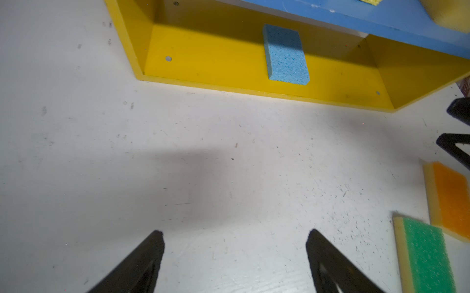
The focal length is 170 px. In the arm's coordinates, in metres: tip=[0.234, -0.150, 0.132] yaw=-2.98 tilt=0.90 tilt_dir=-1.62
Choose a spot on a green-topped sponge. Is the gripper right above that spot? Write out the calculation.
Green-topped sponge: at (426, 276)
Spot straight below the gripper: (209, 226)
Error right in the image ≈ 0.296 m
Error up in the image ≈ -0.062 m
Image right, in the arm's axes = (cos(yaw), sin(yaw)) = (cos(-2.98), sin(-2.98)) = (-0.987, -0.161)
Image up, in the arm's axes = (-sin(yaw), cos(yaw)) = (0.161, -0.987)
Move = error right × image right + error up × image up = 0.296 × (-0.987, -0.161) + (-0.062) × (0.161, -0.987) = (-0.302, 0.014) m
Goal = tip + move = (0.234, -0.150) + (-0.302, 0.014) = (-0.068, -0.136) m
Length of the move = √((-0.302)² + 0.014²) = 0.302 m
Lined up (within 0.02 m)? 0.302 ≥ 0.02, so no
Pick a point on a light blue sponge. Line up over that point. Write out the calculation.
Light blue sponge: at (287, 69)
Spot straight below the gripper: (209, 226)
Error right in the image ≈ 0.124 m
Error up in the image ≈ 0.238 m
Image right, in the arm's axes = (cos(yaw), sin(yaw)) = (cos(-2.98), sin(-2.98)) = (-0.987, -0.161)
Image up, in the arm's axes = (-sin(yaw), cos(yaw)) = (0.161, -0.987)
Move = error right × image right + error up × image up = 0.124 × (-0.987, -0.161) + 0.238 × (0.161, -0.987) = (-0.084, -0.255) m
Goal = tip + move = (0.234, -0.150) + (-0.084, -0.255) = (0.150, -0.405) m
Length of the move = √((-0.084)² + (-0.255)²) = 0.268 m
Lined up already (within 0.02 m)? 0.268 ≥ 0.02, so no
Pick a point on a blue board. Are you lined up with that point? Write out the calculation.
Blue board: at (399, 20)
Spot straight below the gripper: (209, 226)
Error right in the image ≈ 0.199 m
Error up in the image ≈ 0.212 m
Image right, in the arm's axes = (cos(yaw), sin(yaw)) = (cos(-2.98), sin(-2.98)) = (-0.987, -0.161)
Image up, in the arm's axes = (-sin(yaw), cos(yaw)) = (0.161, -0.987)
Move = error right × image right + error up × image up = 0.199 × (-0.987, -0.161) + 0.212 × (0.161, -0.987) = (-0.162, -0.241) m
Goal = tip + move = (0.234, -0.150) + (-0.162, -0.241) = (0.072, -0.391) m
Length of the move = √((-0.162)² + (-0.241)²) = 0.290 m
Lined up (within 0.02 m)? 0.290 ≥ 0.02, so no
